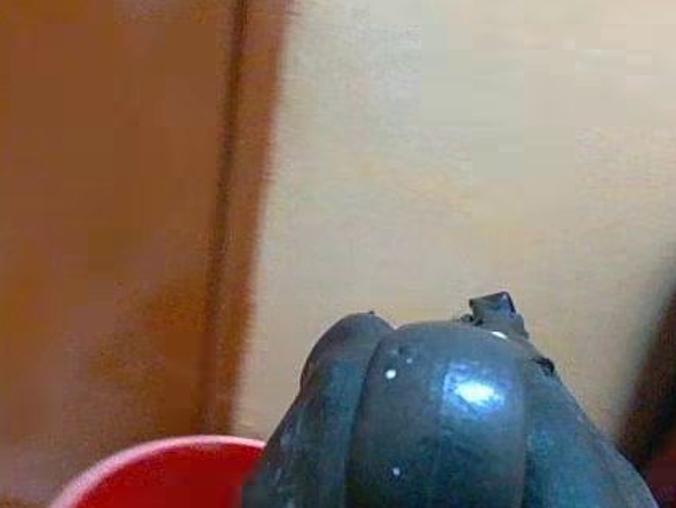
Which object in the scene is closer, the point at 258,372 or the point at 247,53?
the point at 247,53

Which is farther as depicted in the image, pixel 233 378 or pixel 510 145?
pixel 233 378

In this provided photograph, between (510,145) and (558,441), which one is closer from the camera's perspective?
(558,441)

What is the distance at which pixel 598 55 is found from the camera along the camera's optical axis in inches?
20.78

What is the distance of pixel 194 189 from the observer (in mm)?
593

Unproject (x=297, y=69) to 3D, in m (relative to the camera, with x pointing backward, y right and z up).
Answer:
(-0.535, -0.031, 0.147)

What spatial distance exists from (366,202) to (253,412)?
0.983 ft

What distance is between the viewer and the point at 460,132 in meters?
0.560

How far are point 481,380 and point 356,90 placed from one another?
0.505m

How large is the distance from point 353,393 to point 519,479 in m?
0.019

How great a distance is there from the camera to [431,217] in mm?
604

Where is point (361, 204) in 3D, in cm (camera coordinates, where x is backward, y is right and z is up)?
(-59.8, 2.3, 4.5)

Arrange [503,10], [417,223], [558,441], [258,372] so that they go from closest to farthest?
[558,441], [503,10], [417,223], [258,372]

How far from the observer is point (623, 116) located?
0.556 m

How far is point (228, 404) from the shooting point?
73.7 cm

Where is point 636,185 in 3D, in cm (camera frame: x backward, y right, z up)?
(-59.1, 27.7, 6.4)

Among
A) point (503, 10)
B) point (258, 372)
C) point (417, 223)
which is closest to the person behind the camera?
point (503, 10)

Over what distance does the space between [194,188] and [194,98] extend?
82 mm

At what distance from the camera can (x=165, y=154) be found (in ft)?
1.882

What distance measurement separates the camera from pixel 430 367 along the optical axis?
61 millimetres

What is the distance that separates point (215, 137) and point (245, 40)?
0.284 feet

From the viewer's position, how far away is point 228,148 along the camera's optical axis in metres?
0.571

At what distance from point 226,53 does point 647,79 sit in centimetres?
34.7
